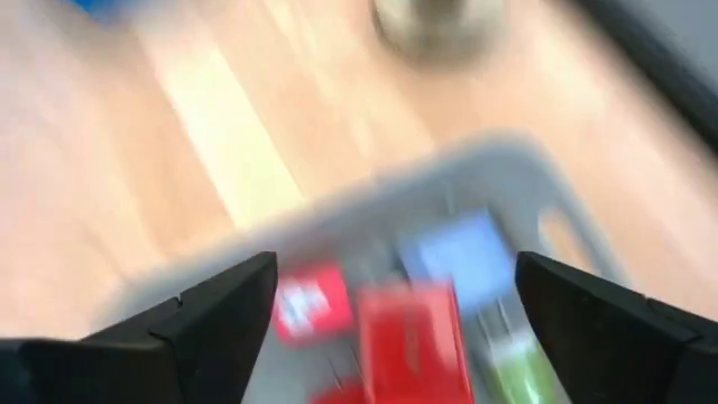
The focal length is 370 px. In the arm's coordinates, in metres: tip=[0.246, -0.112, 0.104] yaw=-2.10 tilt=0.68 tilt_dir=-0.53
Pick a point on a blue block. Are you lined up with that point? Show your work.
Blue block: at (460, 254)
Where the gripper would land if lowered straight down: (380, 293)
Error right in the picture: about 0.041 m
Error up in the picture: about 0.018 m
Picture right, in the arm's axes = (cos(yaw), sin(yaw)) = (cos(-2.10), sin(-2.10)) = (-0.505, -0.863)
Picture up, in the arm's axes = (-sin(yaw), cos(yaw)) = (0.863, -0.505)
Move = error right * picture right + error up * picture up = 0.041 * (-0.505, -0.863) + 0.018 * (0.863, -0.505) = (-0.005, -0.044) m
Target = tip + move = (0.246, -0.112) + (-0.005, -0.044) = (0.241, -0.156) m
Length of the move = sqrt((-0.005)^2 + (-0.044)^2) = 0.044 m
Lined up (within 0.02 m)? 0.044 >= 0.02, so no
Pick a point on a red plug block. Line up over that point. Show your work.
Red plug block: at (412, 342)
Where the gripper would land if lowered straight down: (380, 293)
Error right in the picture: about 0.012 m
Error up in the picture: about -0.024 m
Picture right, in the arm's axes = (cos(yaw), sin(yaw)) = (cos(-2.10), sin(-2.10)) = (-0.505, -0.863)
Picture up, in the arm's axes = (-sin(yaw), cos(yaw)) = (0.863, -0.505)
Move = error right * picture right + error up * picture up = 0.012 * (-0.505, -0.863) + (-0.024) * (0.863, -0.505) = (-0.027, 0.002) m
Target = tip + move = (0.246, -0.112) + (-0.027, 0.002) = (0.219, -0.110) m
Length of the move = sqrt((-0.027)^2 + 0.002^2) = 0.027 m
Lined up before moving (within 0.02 m)? 0.027 >= 0.02, so no
